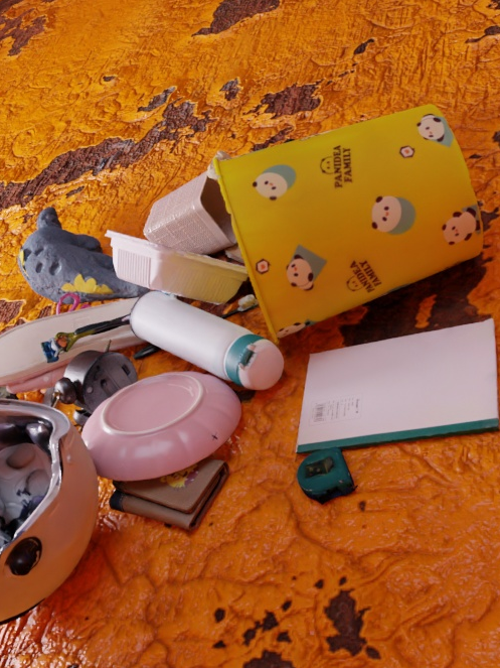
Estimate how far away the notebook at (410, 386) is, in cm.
97.5
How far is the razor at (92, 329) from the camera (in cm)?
120.6
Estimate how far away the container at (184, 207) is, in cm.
132.1
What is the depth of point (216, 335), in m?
1.081
